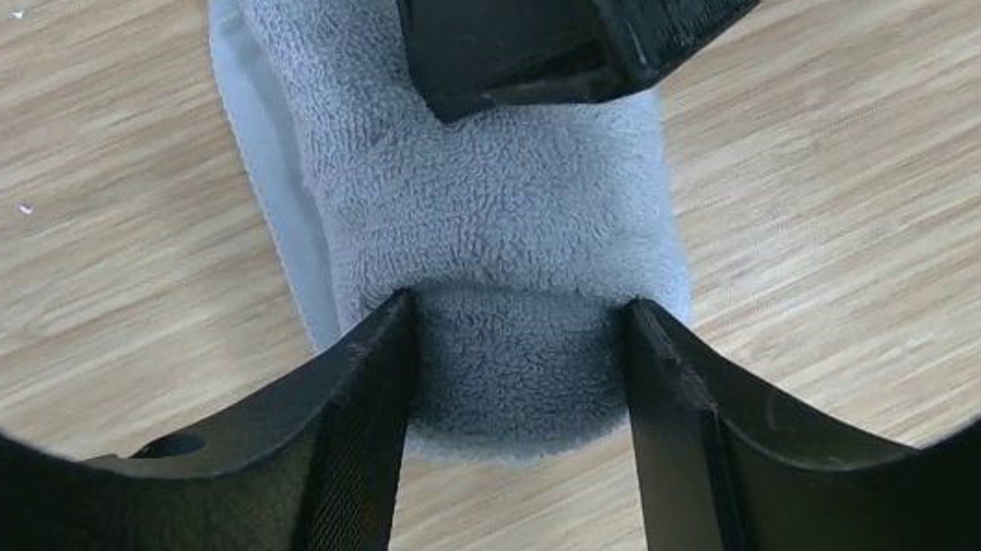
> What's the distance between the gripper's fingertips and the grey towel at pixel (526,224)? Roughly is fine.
2 centimetres
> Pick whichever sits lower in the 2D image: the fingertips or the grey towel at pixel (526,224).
the fingertips
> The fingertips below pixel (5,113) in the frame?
yes
